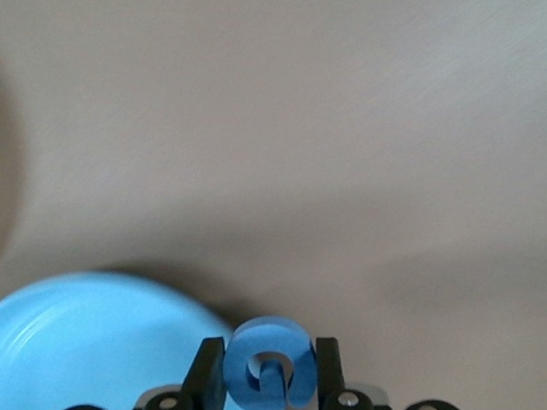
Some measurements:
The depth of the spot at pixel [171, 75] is 9.7 inches.
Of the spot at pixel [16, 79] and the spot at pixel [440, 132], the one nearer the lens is the spot at pixel [440, 132].
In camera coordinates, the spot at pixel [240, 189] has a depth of 9.8 inches.
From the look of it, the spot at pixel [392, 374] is 9.7 inches from the camera.
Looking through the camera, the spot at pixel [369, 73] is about 9.0 inches away.
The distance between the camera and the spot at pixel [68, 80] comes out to 10.2 inches.
